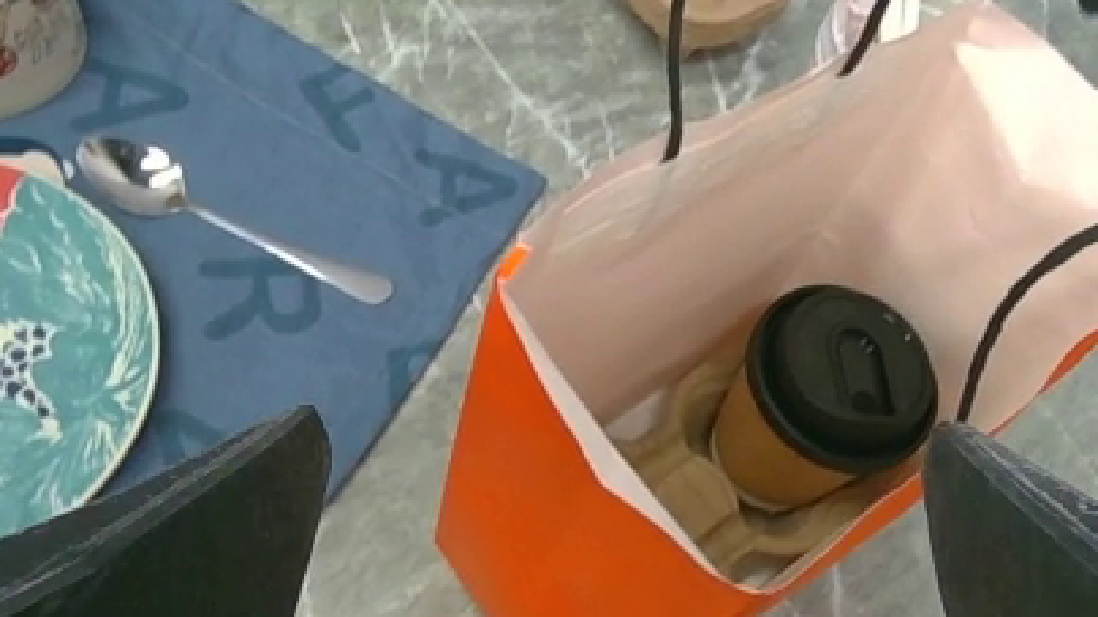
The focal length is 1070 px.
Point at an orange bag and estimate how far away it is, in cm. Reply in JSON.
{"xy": [949, 178], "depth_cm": 42.3}
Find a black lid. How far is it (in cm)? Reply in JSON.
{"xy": [841, 373], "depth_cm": 44.8}
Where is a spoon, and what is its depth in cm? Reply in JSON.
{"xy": [139, 178], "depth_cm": 53.5}
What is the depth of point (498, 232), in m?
0.59
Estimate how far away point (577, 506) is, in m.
0.32
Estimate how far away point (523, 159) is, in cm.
61.8
